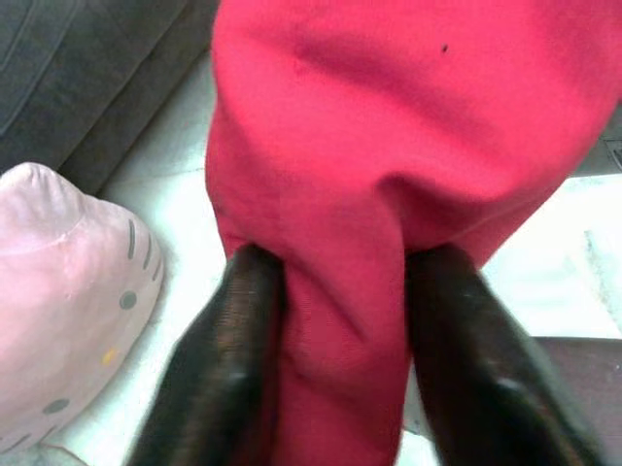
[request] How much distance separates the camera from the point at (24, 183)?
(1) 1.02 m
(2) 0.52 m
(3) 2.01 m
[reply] (2)
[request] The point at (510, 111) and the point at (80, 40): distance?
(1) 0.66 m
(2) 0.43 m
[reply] (1)
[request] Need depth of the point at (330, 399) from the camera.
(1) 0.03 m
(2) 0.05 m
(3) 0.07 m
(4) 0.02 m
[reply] (3)
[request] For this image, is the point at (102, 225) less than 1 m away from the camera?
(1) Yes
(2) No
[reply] (1)
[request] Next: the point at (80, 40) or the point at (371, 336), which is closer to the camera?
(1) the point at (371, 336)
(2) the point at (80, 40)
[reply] (1)
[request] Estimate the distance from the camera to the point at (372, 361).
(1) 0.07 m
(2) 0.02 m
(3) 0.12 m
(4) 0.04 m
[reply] (1)
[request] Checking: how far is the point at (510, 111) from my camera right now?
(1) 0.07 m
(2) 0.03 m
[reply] (1)
